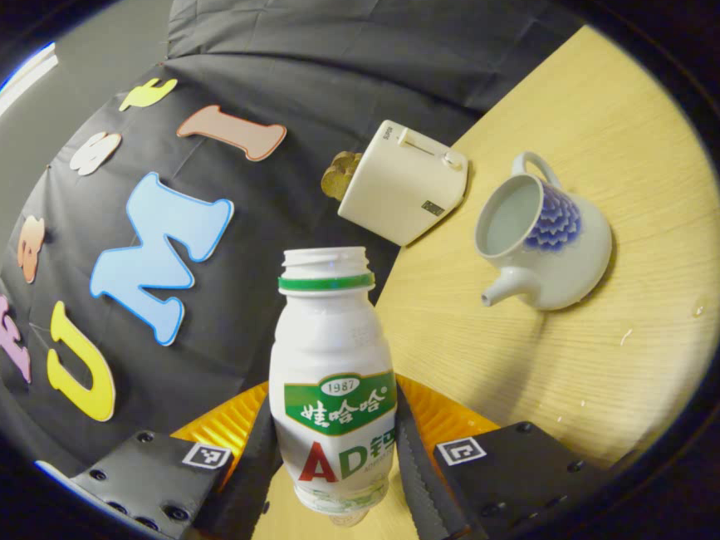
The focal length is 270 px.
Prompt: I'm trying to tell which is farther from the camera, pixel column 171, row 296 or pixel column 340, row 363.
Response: pixel column 171, row 296

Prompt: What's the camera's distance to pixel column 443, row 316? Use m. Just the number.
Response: 0.272

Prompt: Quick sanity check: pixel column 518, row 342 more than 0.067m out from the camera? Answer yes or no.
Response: yes

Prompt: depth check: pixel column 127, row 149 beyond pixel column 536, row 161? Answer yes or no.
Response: yes

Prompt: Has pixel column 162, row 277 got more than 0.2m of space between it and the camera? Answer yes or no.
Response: yes

